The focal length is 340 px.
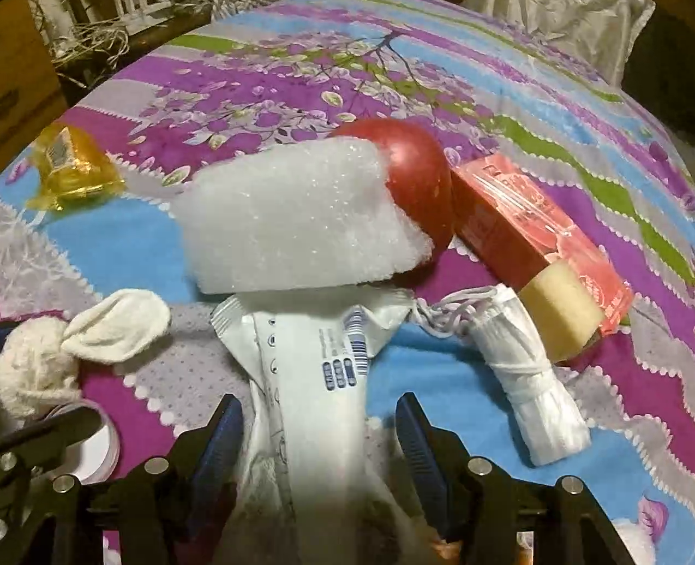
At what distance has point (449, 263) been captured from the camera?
19.0cm

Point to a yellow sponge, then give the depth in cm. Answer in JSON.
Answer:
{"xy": [564, 318], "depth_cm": 13.2}

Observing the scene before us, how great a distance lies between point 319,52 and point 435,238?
30.8cm

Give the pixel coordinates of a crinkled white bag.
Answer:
(564, 1)

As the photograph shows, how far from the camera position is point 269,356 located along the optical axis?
0.12 metres

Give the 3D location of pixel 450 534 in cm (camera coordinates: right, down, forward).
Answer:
(2.5, 5.7, 5.9)

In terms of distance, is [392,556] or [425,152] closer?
[392,556]

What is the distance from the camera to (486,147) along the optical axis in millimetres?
256

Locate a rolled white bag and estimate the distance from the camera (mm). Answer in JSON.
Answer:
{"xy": [531, 379], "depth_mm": 130}

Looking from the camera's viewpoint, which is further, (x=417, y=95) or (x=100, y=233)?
(x=417, y=95)

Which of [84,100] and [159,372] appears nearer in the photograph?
[159,372]

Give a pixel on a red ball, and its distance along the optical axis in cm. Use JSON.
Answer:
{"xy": [414, 176], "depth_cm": 13.9}

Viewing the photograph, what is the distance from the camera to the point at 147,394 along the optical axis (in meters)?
0.13

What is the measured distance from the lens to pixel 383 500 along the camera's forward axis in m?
0.11

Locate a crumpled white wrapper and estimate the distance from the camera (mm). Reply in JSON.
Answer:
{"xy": [313, 395], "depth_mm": 116}

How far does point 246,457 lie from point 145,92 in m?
0.36

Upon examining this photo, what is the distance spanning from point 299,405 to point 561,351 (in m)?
0.12

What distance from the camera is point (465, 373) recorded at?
15.1 cm

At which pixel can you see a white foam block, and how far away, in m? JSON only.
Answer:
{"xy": [297, 220], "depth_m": 0.118}

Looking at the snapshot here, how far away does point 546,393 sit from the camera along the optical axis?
0.421 feet

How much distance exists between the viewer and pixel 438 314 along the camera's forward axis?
149 millimetres

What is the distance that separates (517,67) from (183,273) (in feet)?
1.85

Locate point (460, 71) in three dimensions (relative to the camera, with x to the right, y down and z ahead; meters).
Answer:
(0.146, -0.270, 0.348)
